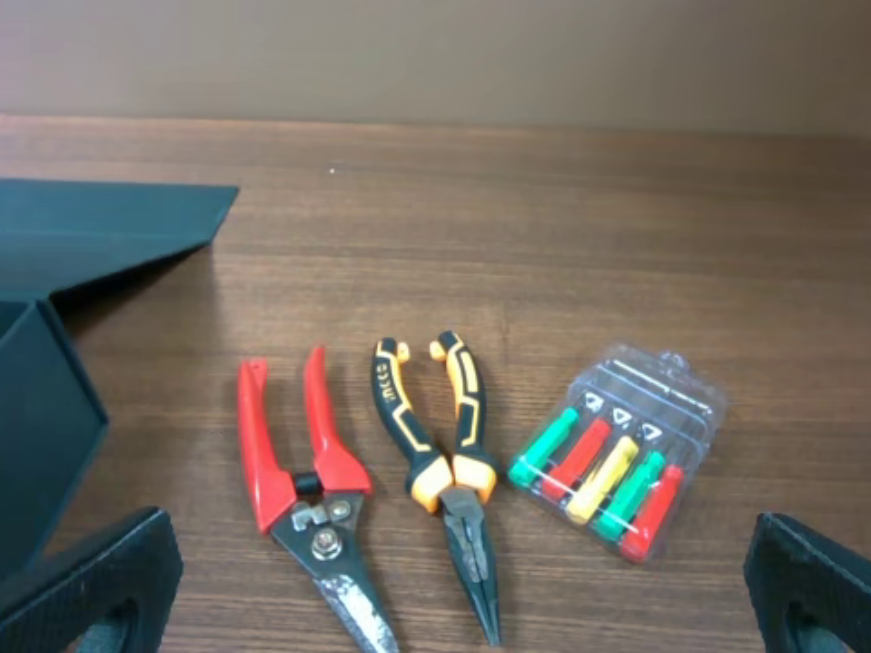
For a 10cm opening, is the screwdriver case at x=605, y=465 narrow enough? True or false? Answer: true
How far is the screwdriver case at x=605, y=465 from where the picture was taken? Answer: 10.9in
